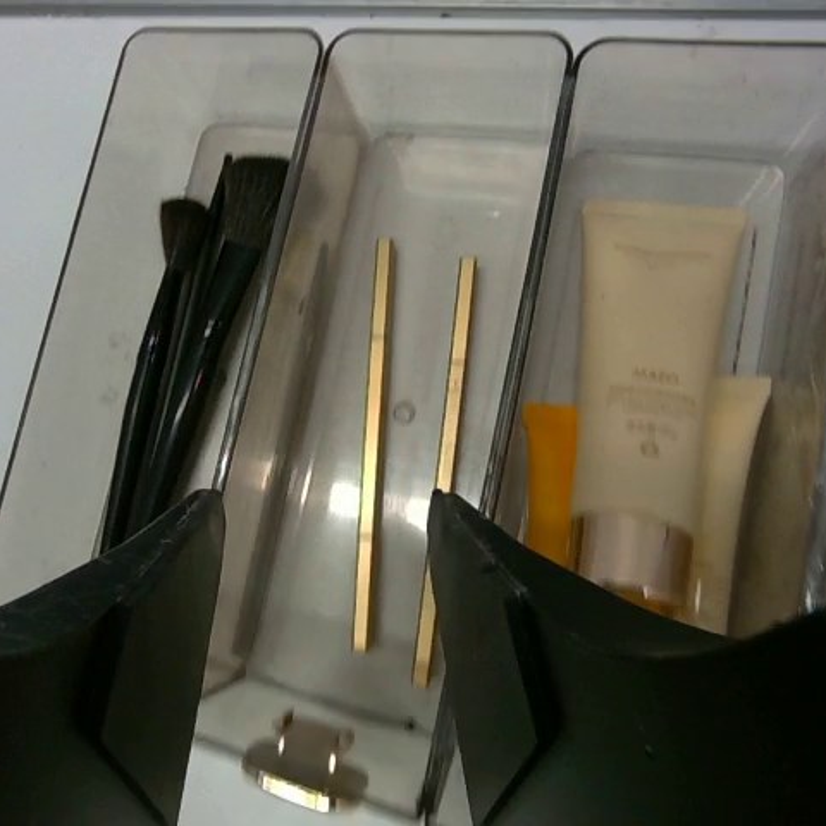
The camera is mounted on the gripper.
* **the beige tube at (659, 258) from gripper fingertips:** 16 centimeters
